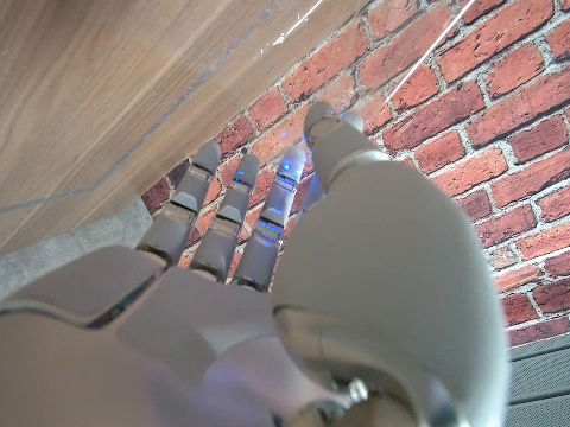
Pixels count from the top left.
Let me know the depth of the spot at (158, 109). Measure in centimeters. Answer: 37.7 cm.
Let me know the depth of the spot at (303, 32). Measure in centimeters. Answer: 46.7 cm.
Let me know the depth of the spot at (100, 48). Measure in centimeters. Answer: 22.0 cm.
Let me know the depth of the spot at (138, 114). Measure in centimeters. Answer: 35.1 cm.
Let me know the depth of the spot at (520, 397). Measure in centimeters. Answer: 122.7 cm.
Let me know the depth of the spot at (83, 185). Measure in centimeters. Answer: 44.1 cm.
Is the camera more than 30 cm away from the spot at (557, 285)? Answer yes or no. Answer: Yes.
